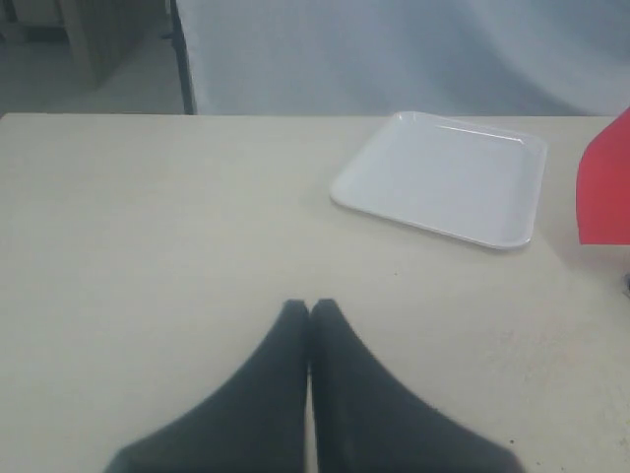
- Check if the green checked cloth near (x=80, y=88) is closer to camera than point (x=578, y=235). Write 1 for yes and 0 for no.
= Not in the image
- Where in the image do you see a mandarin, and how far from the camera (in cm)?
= Not found
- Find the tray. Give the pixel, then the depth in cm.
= (x=442, y=176), 53.1 cm
